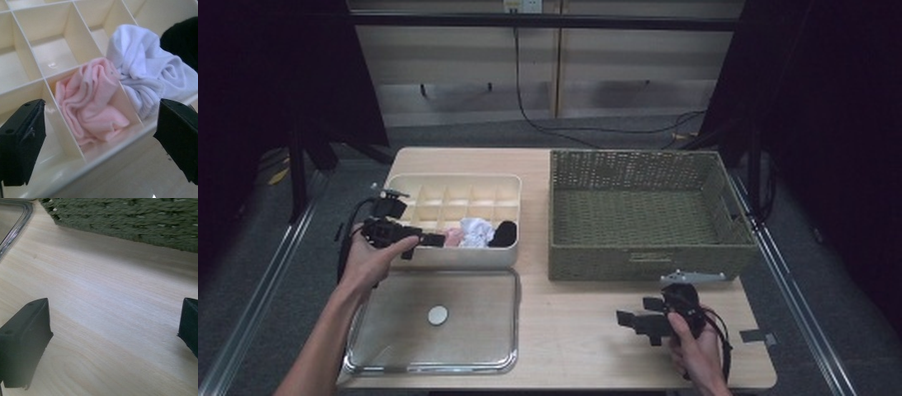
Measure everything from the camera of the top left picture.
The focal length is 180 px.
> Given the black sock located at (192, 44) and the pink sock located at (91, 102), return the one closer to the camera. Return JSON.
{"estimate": "pink sock"}
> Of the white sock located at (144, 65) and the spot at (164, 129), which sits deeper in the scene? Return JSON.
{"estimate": "white sock located at (144, 65)"}
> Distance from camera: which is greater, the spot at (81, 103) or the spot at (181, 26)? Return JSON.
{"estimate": "spot at (181, 26)"}
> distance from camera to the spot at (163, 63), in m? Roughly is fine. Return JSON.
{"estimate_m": 0.16}
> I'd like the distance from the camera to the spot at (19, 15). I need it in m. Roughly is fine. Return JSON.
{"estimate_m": 0.15}
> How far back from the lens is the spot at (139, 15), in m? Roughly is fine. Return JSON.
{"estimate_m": 0.25}
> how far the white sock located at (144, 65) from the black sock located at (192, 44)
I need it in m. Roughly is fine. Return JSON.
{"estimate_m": 0.06}
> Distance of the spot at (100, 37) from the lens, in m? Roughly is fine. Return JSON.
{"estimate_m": 0.22}
